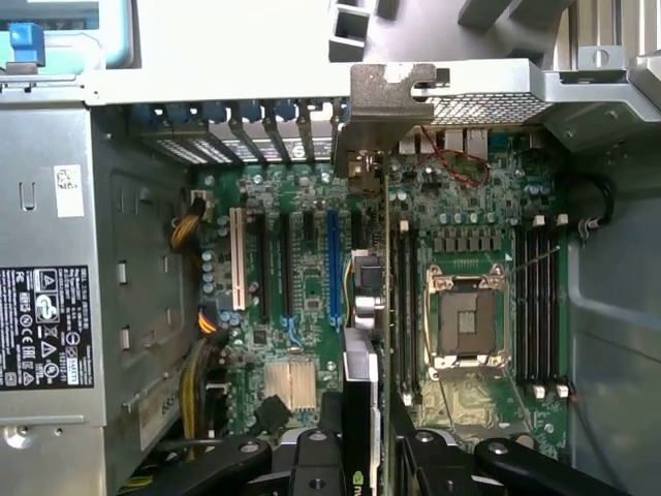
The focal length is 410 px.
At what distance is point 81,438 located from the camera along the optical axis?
0.692ft

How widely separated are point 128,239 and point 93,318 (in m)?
0.05

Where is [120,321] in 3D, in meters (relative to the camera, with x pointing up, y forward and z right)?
(-0.039, 0.229, -0.119)

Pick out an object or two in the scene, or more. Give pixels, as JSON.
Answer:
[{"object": "bracket", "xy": [384, 103]}]

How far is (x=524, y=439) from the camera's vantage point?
1.175 ft

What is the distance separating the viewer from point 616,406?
11.87 inches

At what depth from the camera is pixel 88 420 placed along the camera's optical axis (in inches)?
8.28

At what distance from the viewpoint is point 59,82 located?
202mm

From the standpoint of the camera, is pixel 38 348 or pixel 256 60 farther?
pixel 256 60

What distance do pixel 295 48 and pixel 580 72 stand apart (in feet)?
0.79

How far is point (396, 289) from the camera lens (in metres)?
0.35

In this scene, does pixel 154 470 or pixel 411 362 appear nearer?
pixel 154 470

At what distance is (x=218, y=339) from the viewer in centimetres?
29.0

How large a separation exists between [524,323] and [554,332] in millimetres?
26

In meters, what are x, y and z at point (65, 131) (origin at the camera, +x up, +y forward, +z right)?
(0.061, 0.203, -0.133)

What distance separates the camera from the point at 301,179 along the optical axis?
1.157 feet

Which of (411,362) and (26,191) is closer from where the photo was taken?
(26,191)

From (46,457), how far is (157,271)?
122 millimetres
